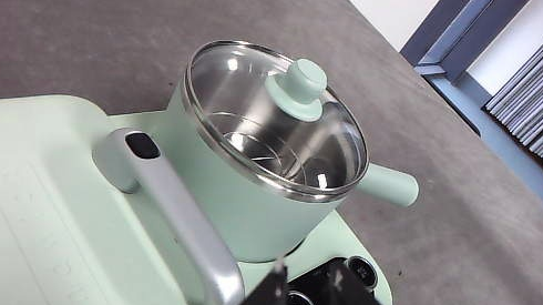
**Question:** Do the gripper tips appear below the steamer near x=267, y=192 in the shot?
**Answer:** yes

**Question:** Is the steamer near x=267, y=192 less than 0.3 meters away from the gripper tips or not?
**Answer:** yes

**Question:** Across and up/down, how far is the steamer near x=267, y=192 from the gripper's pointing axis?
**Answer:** left: 0.029 meters and down: 0.066 meters

